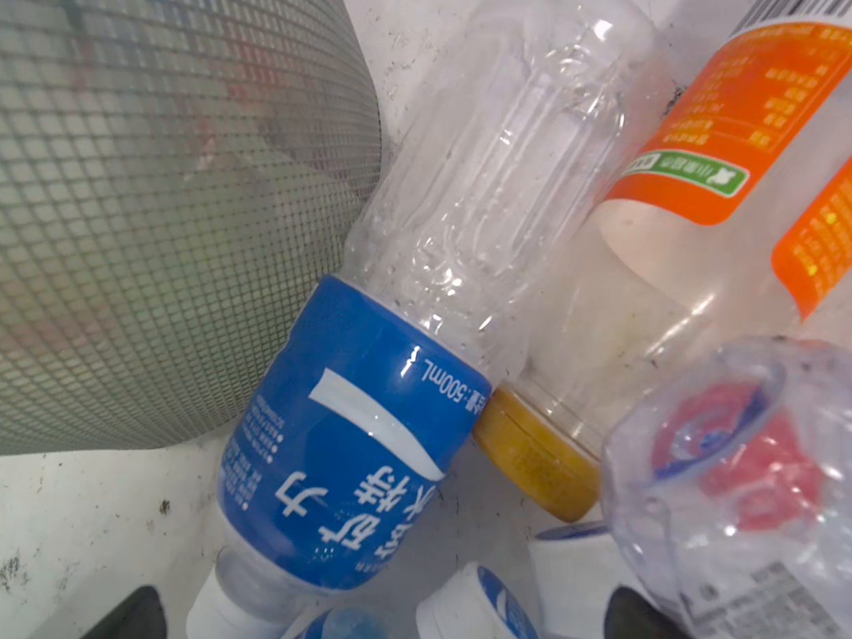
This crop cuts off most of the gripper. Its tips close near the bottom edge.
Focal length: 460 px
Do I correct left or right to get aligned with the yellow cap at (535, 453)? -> To center on the yellow cap at (535, 453), the arm must translate right.
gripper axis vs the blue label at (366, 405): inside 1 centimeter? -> No.
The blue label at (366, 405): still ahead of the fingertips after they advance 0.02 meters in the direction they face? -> Yes.
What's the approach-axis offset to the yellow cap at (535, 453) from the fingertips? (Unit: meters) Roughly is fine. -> Only counting the approach direction, the yellow cap at (535, 453) is forward of the fingertip plane by 0.04 meters.
